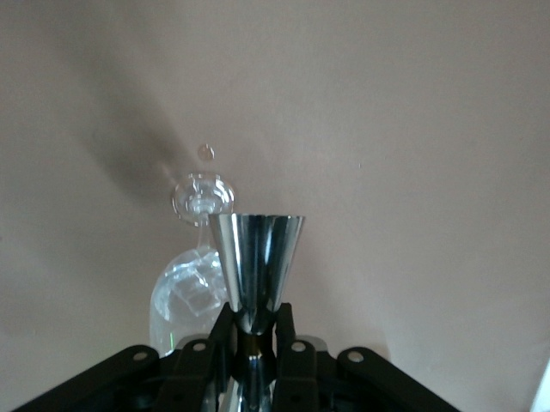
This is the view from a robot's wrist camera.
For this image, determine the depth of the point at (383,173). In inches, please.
I'd estimate 15.2 in.
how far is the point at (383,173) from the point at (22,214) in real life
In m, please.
Looks like 0.389 m.
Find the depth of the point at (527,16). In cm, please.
About 30.9 cm from the camera.
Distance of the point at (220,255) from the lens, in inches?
5.4 in or so.
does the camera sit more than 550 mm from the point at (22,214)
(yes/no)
no
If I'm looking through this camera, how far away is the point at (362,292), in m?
The point at (362,292) sits about 0.513 m away.
